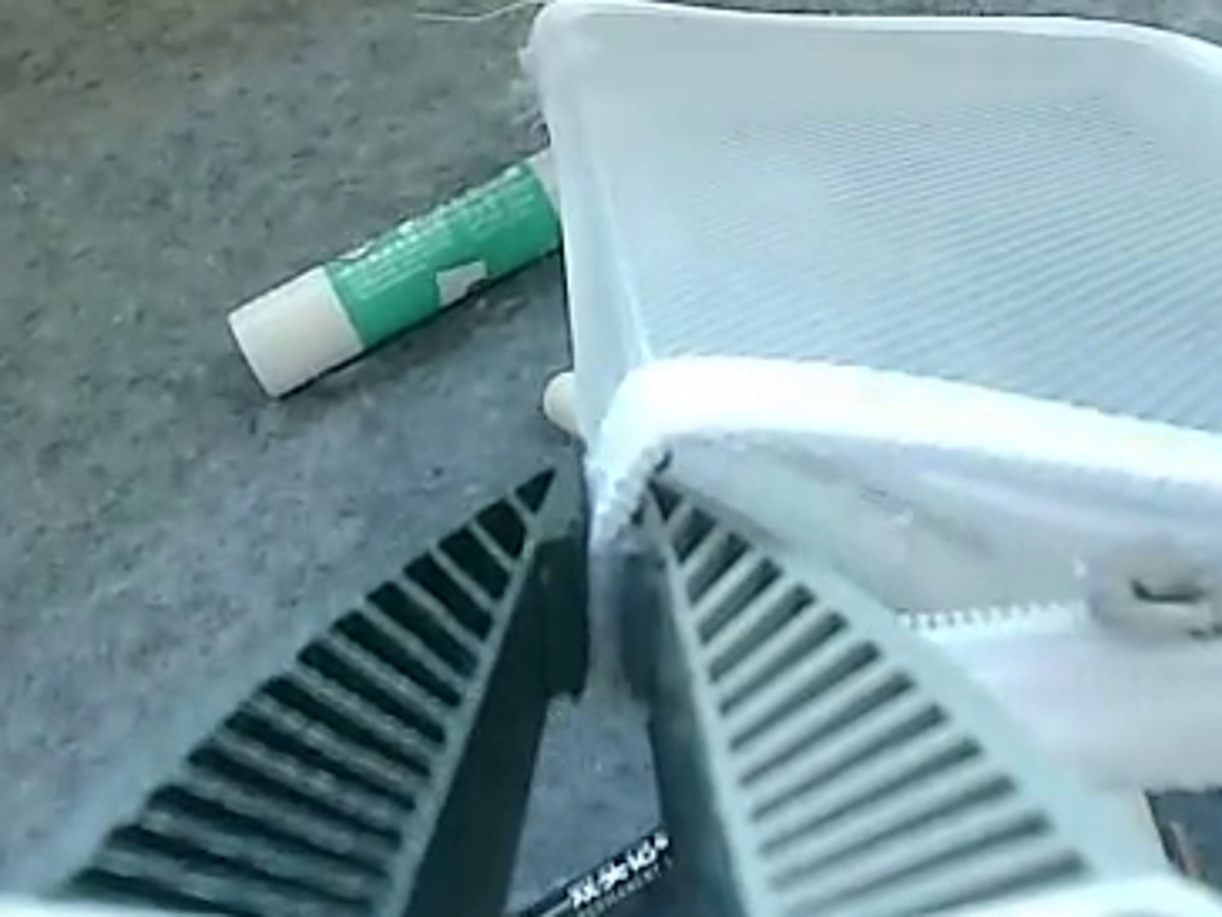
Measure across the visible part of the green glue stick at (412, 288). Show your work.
Real size ≈ 1.9 cm
Edges: (385, 237), (428, 317)
Size in pixels = √((428 - 385)² + (317 - 237)²) = 91 px
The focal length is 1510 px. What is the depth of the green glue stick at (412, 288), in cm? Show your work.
Depth = focal length · real size / size in pixels = 1510 · 1.9 / 91 = 31.5 cm
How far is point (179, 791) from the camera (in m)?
0.093
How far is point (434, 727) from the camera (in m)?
0.101
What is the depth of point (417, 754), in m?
0.099
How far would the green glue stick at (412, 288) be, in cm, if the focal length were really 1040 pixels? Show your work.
Depth = focal length · real size / size in pixels = 1040 · 1.9 / 91 = 21.7 cm
